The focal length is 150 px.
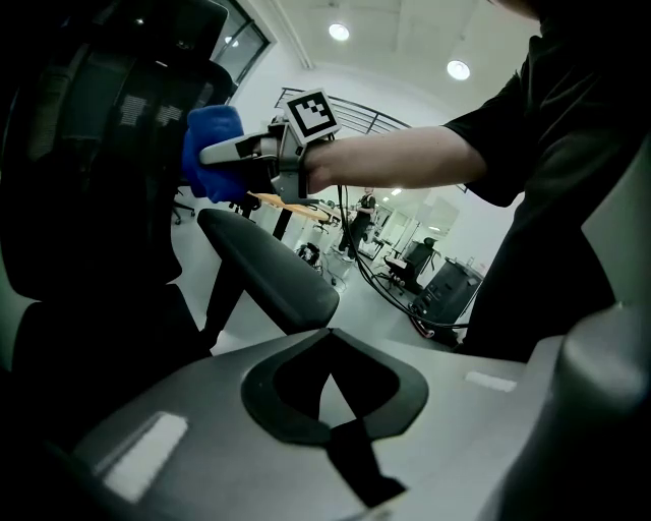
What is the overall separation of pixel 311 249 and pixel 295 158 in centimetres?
170.5

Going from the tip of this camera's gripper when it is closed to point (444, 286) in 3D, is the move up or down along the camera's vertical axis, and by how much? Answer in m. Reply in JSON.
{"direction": "down", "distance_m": 0.338}

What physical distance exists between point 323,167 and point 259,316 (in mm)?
1093

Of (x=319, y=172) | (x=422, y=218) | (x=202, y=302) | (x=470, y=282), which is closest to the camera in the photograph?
(x=319, y=172)

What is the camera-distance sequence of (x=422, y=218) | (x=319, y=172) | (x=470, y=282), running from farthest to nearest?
(x=422, y=218), (x=470, y=282), (x=319, y=172)

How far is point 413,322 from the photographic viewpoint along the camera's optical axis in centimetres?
191.2

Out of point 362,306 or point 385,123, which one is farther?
point 385,123

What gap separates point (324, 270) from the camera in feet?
6.83

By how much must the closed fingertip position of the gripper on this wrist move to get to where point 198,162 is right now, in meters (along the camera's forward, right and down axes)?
(0.039, -0.181, -0.178)

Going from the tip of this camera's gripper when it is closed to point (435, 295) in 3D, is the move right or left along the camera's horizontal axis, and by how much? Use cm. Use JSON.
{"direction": "right", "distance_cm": 138.2}

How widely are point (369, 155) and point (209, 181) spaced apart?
0.734 feet

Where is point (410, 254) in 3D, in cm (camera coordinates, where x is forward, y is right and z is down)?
(265.4, 152.0, -1.8)

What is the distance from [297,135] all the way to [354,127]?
428.1 cm

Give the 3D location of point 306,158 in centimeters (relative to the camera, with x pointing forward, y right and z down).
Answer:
(18.7, -3.0, -13.3)

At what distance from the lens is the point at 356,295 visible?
1.90 m

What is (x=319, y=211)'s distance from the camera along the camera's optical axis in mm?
1371

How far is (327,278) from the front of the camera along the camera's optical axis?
189.1 centimetres

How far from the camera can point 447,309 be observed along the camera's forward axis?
1.53 meters

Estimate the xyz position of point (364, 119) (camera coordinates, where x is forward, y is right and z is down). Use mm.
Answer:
(2996, 890, -3370)

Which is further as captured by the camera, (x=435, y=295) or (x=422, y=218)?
(x=422, y=218)

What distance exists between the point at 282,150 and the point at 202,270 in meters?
1.34

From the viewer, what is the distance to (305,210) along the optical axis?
1100 mm

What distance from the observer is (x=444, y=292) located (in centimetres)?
162.8

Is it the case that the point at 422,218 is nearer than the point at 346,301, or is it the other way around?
the point at 346,301

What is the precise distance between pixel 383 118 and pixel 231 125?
175.44 inches

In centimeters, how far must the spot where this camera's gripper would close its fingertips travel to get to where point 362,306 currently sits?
175.2

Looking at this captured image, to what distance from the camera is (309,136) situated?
161 mm
